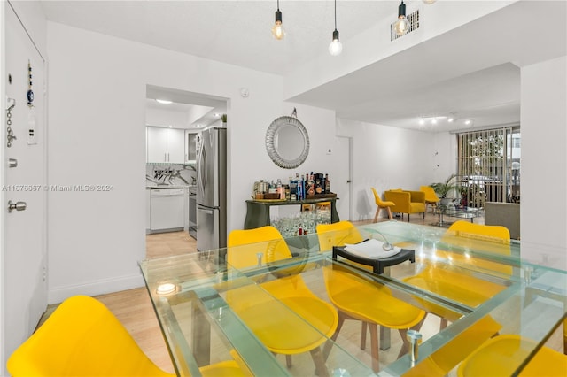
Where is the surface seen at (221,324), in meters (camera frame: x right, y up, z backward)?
(-0.21, -0.46, -0.92)

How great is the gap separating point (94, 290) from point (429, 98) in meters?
5.53

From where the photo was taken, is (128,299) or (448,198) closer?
(128,299)

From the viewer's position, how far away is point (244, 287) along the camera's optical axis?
4.24 ft

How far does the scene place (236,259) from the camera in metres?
1.65

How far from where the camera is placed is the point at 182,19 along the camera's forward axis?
7.86ft

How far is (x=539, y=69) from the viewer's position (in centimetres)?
246

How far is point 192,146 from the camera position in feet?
19.9

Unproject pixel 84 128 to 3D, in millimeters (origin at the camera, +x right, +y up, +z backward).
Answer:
(-1877, 564, -2592)

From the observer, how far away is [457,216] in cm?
570

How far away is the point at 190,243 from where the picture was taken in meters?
4.71

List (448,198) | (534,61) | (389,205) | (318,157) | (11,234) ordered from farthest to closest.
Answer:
(448,198), (389,205), (318,157), (534,61), (11,234)

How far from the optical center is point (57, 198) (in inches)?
97.7

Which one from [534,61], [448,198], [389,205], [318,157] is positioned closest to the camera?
[534,61]

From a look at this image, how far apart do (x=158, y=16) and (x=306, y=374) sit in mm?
2811

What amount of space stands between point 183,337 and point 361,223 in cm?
636

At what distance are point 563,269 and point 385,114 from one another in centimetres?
511

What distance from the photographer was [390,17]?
2.33m

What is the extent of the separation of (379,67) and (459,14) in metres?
0.79

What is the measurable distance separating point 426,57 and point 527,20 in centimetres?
68

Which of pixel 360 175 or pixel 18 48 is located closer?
pixel 18 48

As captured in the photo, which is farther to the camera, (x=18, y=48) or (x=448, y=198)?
(x=448, y=198)

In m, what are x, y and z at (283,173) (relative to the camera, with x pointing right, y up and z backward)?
(-0.01, 0.20, -3.80)
